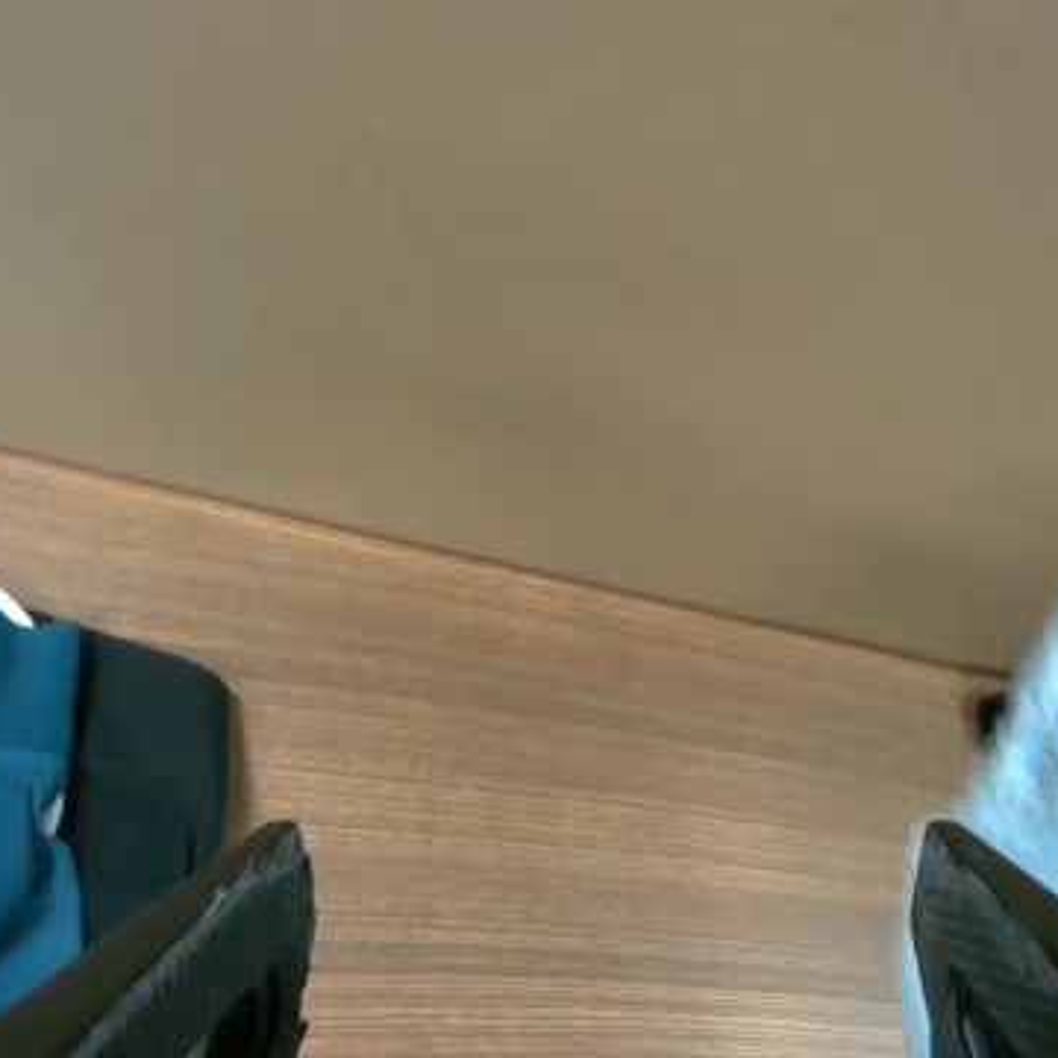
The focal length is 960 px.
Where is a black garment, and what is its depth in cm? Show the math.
Position in the image: (145, 797)
Opposite edges: (71, 785), (223, 804)
Size in the image = √((223 - 71)² + (804 - 785)²) = 153 px
True size ≈ 6.8 cm
Depth = focal length · true size / size in the image = 960 · 6.8 / 153 = 42.7 cm
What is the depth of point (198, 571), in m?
0.511
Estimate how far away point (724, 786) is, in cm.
56.3
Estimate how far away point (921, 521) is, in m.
0.548
